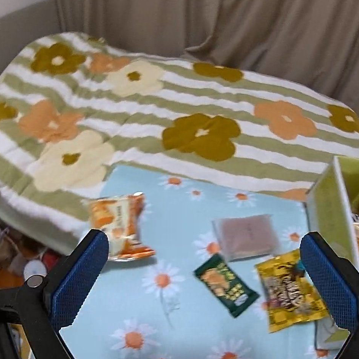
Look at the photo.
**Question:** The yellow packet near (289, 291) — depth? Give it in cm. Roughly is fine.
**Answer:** 29 cm from the camera.

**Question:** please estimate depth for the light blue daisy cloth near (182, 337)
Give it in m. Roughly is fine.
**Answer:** 0.29 m from the camera.

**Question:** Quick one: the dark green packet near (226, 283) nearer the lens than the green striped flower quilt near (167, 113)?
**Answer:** Yes

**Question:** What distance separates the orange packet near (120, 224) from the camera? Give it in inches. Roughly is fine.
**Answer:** About 13 in.

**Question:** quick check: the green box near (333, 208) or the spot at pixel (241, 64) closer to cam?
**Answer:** The green box near (333, 208), by the look of it.

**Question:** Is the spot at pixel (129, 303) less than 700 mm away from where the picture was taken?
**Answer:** Yes

